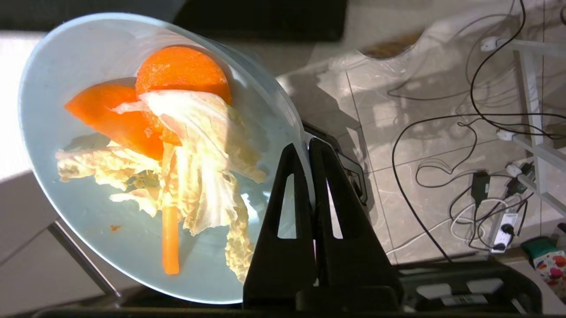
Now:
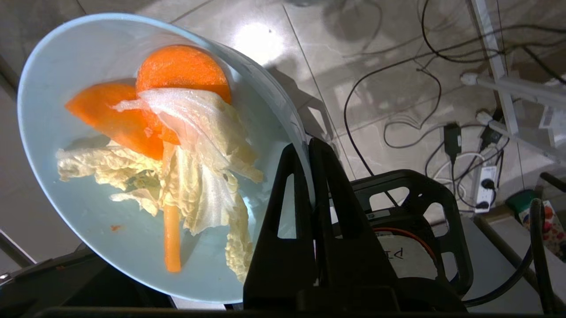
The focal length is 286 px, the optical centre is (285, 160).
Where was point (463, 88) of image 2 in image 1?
[498, 141]
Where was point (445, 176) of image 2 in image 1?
[467, 216]
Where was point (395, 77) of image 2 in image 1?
[435, 125]
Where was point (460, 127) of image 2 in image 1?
[489, 175]
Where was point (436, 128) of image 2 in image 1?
[466, 174]
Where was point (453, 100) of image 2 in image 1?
[486, 150]
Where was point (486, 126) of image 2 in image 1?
[514, 178]
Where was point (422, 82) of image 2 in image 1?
[459, 132]
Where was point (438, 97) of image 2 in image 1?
[472, 146]
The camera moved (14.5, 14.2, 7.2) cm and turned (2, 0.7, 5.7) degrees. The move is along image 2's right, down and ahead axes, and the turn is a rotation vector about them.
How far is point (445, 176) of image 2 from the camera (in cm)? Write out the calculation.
Same point in image 1: (467, 216)
Lens distortion: small
Without the rotation = (467, 216) rotated by (-2, -0.7, -5.7) degrees = (468, 208)
Shift in y = 208 - 176 = 32 px
Pixels from centre = 208 - 160 = 48 px
Depth = (focal length * move down - pixels from centre * move ahead) / shift = (286 * 14.2 - 48 * 7.2) / 32 = (4061.2 - 345.6) / 32 = 3715.6 / 32 = 116.1 cm
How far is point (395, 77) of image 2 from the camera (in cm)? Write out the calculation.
Same point in image 1: (435, 125)
Lens distortion: small
Without the rotation = (435, 125) rotated by (-2, -0.7, -5.7) degrees = (426, 121)
Shift in y = 121 - 77 = 44 px
Pixels from centre = 121 - 160 = -39 px
Depth = (focal length * move down - pixels from centre * move ahead) / shift = (286 * 14.2 - (-39) * 7.2) / 44 = (4061.2 - (-280.8)) / 44 = 4342 / 44 = 98.7 cm
